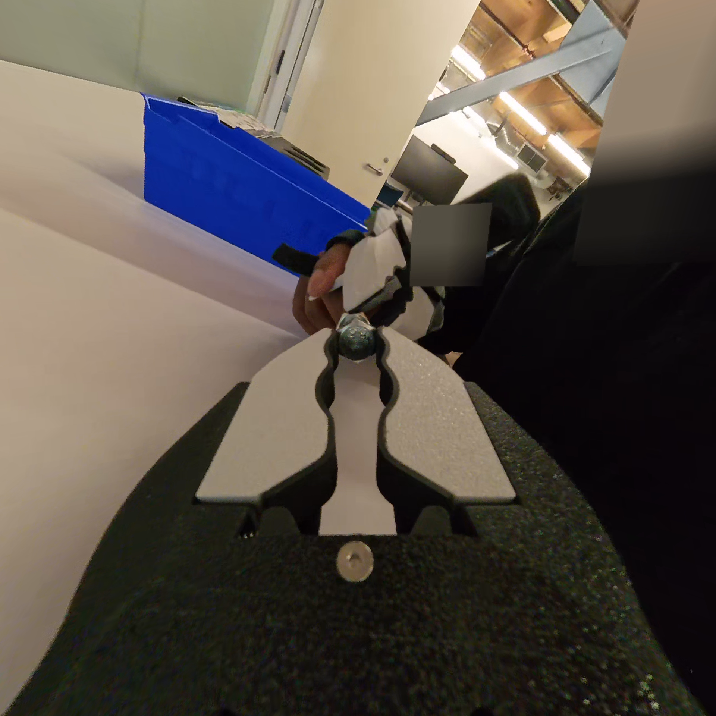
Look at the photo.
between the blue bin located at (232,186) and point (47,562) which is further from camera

The blue bin located at (232,186).

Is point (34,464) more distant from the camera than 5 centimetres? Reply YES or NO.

YES.

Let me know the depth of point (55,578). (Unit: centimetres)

10.4 centimetres.

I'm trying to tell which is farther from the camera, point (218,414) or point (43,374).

Point (43,374).

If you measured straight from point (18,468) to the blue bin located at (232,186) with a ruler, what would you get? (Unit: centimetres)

32.0 centimetres.

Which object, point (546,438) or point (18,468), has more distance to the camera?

Point (546,438).

